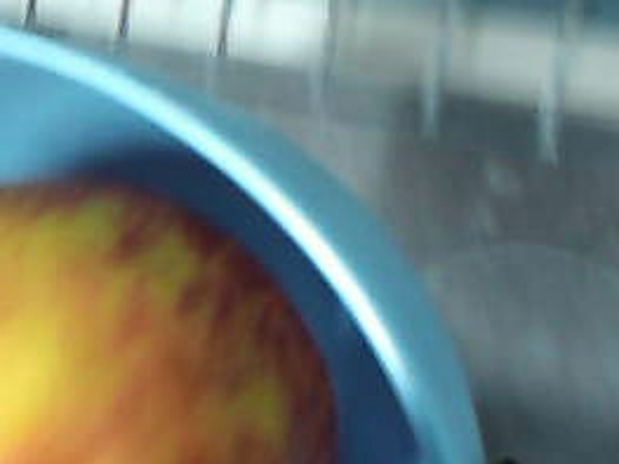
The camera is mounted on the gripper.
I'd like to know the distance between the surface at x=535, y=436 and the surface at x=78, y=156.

152 mm

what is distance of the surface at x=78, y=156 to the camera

143 mm

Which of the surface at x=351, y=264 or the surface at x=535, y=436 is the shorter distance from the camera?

The surface at x=351, y=264

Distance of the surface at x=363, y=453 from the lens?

148 mm

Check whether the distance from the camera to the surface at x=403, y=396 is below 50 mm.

No

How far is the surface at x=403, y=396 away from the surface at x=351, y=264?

12 mm

